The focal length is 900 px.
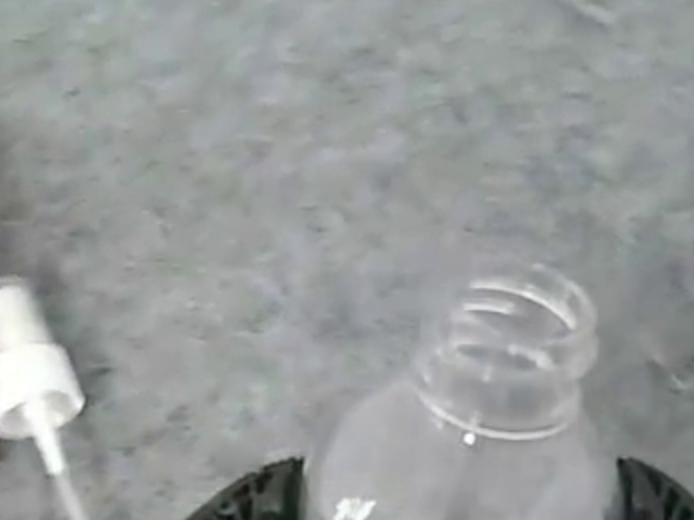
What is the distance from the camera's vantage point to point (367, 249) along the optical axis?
0.285 m

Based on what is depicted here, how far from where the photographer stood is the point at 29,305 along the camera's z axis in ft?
0.968

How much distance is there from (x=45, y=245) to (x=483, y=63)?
0.511 feet

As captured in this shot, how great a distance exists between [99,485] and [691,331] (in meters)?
0.178

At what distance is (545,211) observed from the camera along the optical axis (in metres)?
0.278

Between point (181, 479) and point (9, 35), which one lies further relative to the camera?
point (9, 35)

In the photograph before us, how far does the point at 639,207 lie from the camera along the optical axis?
0.271 metres

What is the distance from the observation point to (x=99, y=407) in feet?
0.922

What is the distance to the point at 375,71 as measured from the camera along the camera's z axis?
1.030 feet

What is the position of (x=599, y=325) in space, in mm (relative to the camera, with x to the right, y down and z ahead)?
(74, 19, 258)

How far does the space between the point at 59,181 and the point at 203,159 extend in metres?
0.049

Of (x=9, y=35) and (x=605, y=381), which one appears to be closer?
(x=605, y=381)

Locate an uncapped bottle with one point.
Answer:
(471, 453)

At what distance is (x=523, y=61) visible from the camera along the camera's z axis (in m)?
0.303

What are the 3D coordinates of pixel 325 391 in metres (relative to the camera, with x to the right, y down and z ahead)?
(-0.007, 0.039, 0.267)

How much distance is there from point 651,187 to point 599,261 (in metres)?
0.030

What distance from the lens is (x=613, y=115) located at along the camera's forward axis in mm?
287
